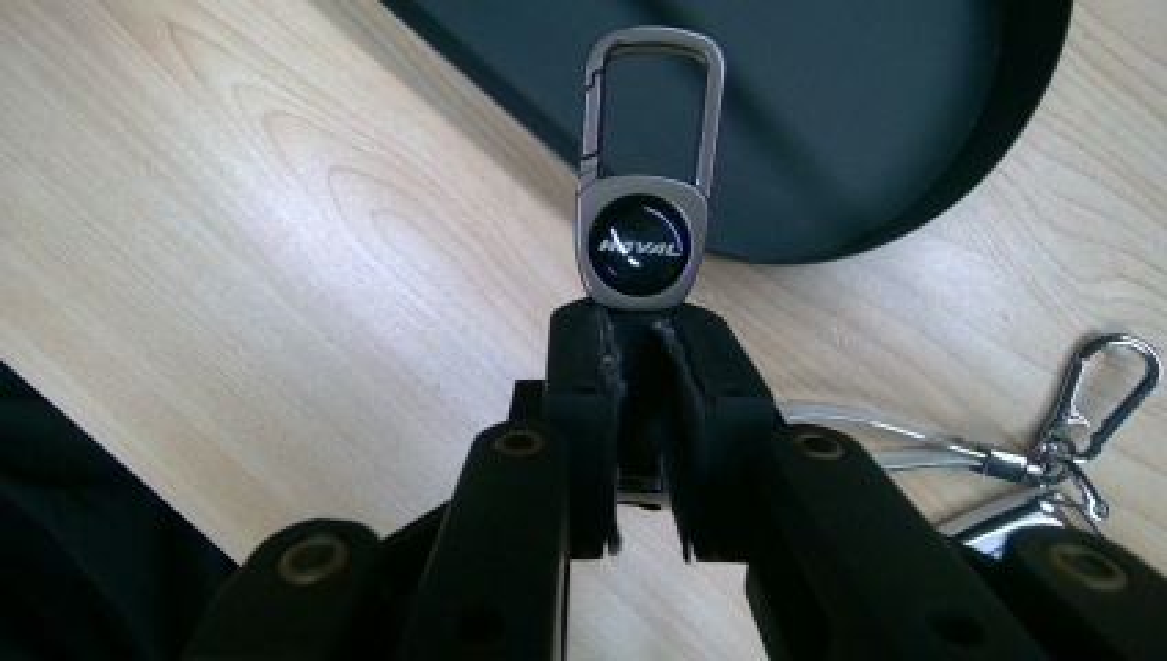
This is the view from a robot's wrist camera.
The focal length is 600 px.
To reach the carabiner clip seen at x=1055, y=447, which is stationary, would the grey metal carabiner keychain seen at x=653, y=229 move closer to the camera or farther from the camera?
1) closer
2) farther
2
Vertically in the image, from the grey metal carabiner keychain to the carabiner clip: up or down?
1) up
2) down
2
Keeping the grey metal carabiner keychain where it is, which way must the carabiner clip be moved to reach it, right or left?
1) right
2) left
2
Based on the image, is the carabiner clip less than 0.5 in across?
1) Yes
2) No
2
